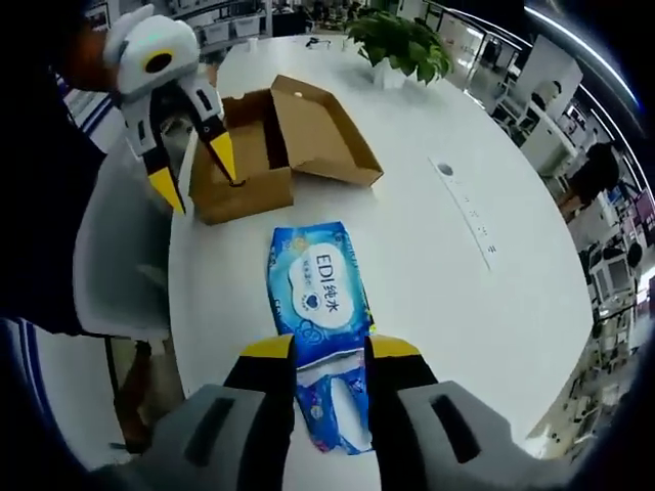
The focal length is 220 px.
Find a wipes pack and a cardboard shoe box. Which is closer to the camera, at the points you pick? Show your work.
Wipes pack: pixel (319, 306), depth ~ 25.3 cm
Cardboard shoe box: pixel (288, 127), depth ~ 33.3 cm
Comparison: 25.3 < 33.3
Answer: wipes pack
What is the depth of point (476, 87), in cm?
284.1
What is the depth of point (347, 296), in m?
0.261
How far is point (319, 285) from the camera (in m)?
0.264
